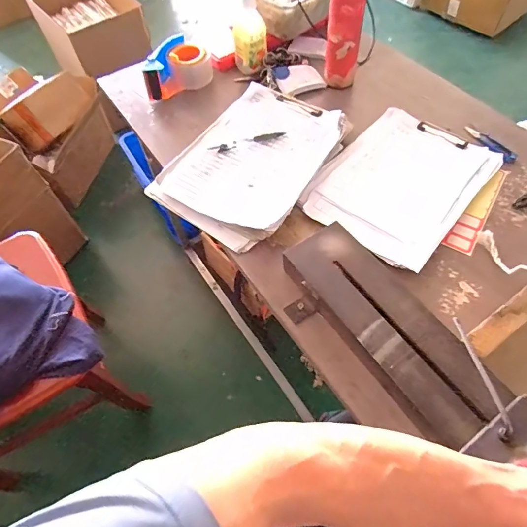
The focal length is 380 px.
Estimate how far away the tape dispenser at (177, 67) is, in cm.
82.5
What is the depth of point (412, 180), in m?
0.65
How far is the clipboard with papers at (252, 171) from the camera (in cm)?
68.3
